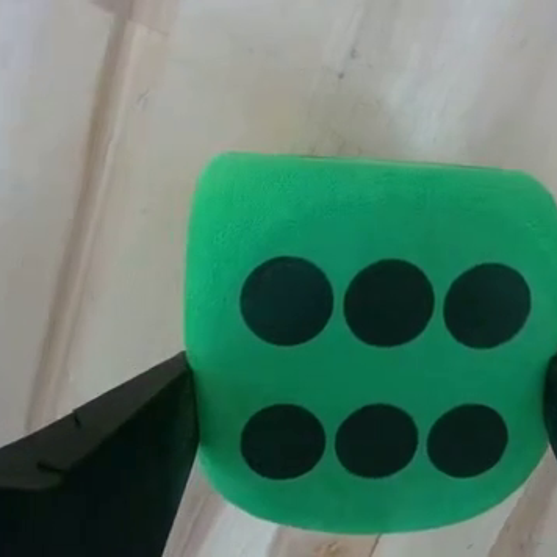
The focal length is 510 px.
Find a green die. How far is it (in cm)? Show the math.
Pixel: (380, 269)
Edge pixels: (186, 338), (551, 356)
Apparent size = √((551 − 186)² + (356 − 338)²) = 365 px
Actual size ≈ 6.9 cm
Distance from the camera = focal length × actual size ÷ apparent size = 510 × 6.9 ÷ 365 = 9.6 cm
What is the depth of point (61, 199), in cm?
15.9
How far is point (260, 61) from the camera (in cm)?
15.2
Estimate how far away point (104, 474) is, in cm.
6.6
